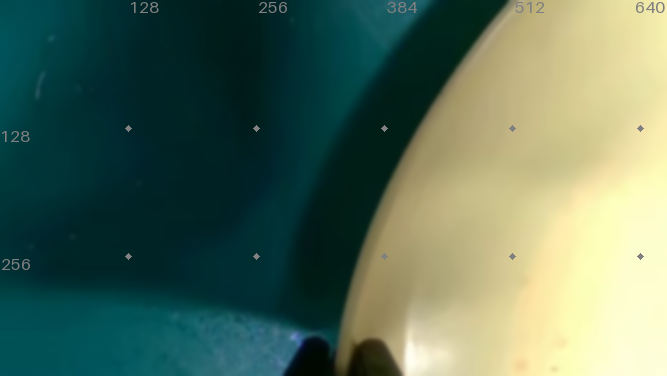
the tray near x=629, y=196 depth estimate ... 102 millimetres
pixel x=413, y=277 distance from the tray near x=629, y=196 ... 41 millimetres
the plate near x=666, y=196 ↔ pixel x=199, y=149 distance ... 81 millimetres
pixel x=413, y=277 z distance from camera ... 100 millimetres
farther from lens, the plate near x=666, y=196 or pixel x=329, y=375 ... the plate near x=666, y=196
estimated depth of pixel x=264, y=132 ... 93 millimetres
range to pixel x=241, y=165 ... 95 millimetres
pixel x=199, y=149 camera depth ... 93 millimetres
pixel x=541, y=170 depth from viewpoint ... 98 millimetres
